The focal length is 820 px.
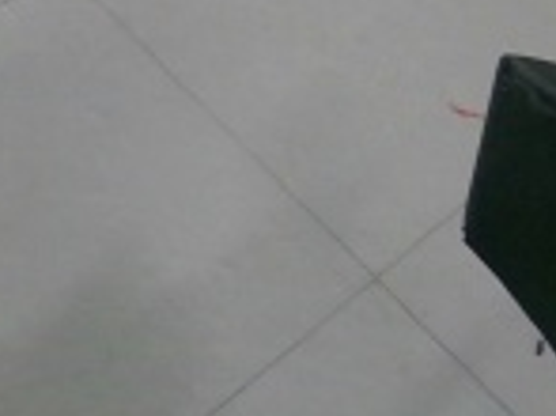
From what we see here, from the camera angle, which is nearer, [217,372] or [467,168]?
[217,372]

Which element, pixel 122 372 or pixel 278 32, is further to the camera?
pixel 278 32

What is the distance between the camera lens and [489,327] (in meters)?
0.150

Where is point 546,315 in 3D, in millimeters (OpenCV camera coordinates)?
(28, 12, 97)

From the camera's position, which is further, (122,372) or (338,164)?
(338,164)

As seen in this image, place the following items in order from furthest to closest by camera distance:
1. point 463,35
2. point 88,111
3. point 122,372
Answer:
point 463,35
point 88,111
point 122,372

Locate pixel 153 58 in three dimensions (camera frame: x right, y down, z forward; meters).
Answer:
(-0.025, -0.030, 0.164)

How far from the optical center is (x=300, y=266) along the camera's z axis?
14.9cm

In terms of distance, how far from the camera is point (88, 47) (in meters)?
0.163

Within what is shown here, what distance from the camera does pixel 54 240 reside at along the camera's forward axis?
0.143 m

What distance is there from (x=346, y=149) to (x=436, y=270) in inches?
1.10

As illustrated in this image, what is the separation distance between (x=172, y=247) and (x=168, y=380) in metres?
0.024

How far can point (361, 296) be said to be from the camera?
14.8cm

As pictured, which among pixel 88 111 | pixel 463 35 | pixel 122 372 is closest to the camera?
pixel 122 372

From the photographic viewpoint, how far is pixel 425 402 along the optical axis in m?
0.141

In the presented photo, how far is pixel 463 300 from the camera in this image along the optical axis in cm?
15.1

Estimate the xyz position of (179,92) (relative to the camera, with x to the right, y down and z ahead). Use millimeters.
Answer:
(-20, -23, 161)

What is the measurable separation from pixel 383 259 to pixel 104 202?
0.051 m

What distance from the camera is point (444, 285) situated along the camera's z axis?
15.2cm

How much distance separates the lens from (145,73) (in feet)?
0.532

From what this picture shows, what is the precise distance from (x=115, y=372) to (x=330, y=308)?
0.038 m

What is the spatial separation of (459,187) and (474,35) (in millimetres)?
37

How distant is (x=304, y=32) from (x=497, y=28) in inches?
1.58
